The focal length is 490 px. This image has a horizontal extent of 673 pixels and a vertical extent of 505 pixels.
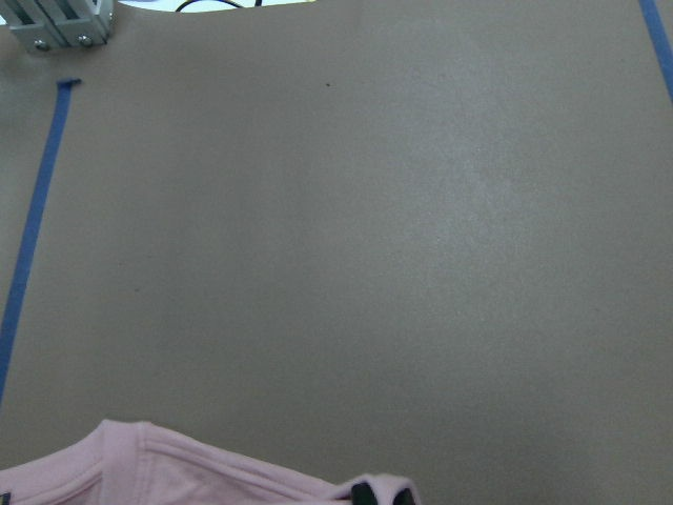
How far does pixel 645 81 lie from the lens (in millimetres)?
303

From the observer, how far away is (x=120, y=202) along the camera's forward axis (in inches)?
11.97

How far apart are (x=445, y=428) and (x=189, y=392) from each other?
0.432 ft

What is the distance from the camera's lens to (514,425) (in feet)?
0.768

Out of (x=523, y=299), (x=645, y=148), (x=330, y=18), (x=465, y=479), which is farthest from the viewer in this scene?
(x=330, y=18)

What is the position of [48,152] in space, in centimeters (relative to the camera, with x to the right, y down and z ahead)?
(-19.4, -6.6, 32.5)

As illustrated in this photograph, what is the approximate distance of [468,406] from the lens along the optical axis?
0.239 m

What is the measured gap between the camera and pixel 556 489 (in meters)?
0.222

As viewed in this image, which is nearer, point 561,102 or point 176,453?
point 176,453

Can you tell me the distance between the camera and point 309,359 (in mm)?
256

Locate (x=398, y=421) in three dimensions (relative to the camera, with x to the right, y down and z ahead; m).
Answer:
(0.030, 0.084, 0.240)

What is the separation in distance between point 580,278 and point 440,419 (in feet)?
0.349

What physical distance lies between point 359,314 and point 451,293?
5.1 centimetres

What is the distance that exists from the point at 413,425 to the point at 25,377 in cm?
21.2

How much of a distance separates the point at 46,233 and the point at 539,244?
0.293 m

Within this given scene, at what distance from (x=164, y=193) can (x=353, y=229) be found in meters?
0.122

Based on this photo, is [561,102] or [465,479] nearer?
[465,479]

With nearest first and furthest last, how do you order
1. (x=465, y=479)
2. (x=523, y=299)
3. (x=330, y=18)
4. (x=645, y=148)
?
(x=465, y=479), (x=523, y=299), (x=645, y=148), (x=330, y=18)

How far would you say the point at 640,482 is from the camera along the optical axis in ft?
0.721

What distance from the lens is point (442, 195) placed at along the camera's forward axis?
11.26 inches

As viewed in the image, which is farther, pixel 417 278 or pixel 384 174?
pixel 384 174

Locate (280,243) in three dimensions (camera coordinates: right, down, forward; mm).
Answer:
(-34, -4, 284)

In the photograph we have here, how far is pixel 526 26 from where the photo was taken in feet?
1.080
